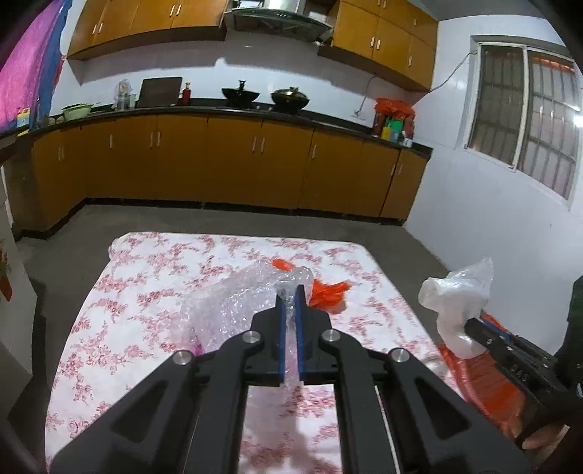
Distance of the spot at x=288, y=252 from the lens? It's roughly 17.8 in from the lens.
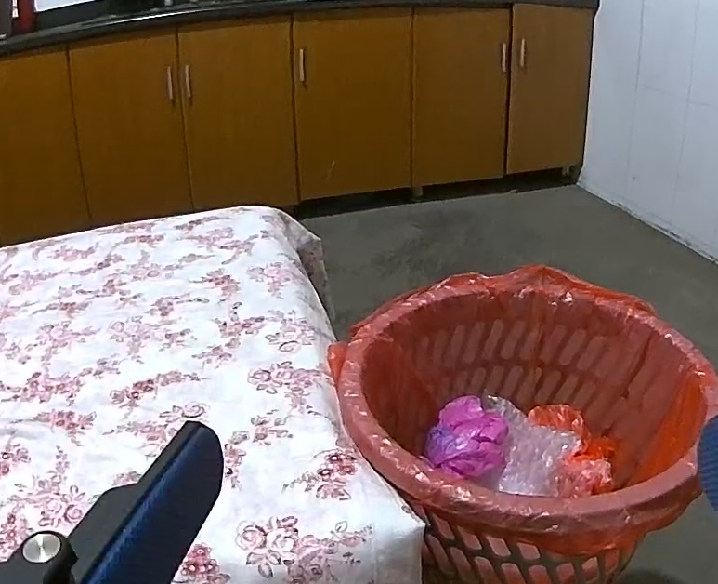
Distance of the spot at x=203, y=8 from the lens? It's roughly 63.9 in from the lens.
